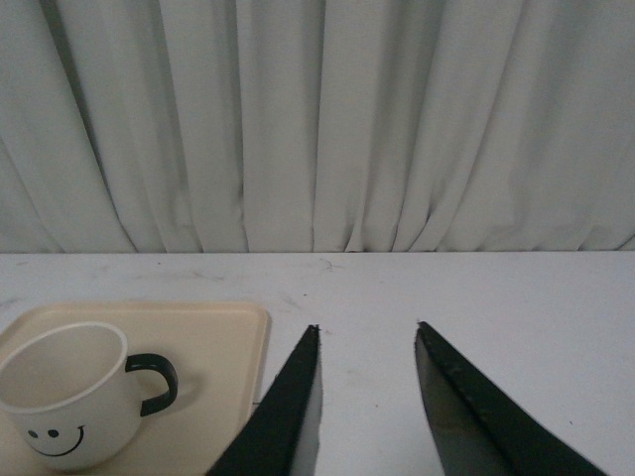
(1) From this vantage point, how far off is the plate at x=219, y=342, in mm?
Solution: Around 451 mm.
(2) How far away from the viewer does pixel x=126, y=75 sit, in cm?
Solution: It's 43.2 cm away.
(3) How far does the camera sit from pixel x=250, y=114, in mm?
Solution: It's roughly 465 mm from the lens.
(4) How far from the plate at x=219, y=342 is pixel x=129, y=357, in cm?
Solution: Close to 14.7 cm.
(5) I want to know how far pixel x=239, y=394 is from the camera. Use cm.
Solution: Somewhere near 38.9 cm.
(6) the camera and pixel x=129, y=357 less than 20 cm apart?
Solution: No.
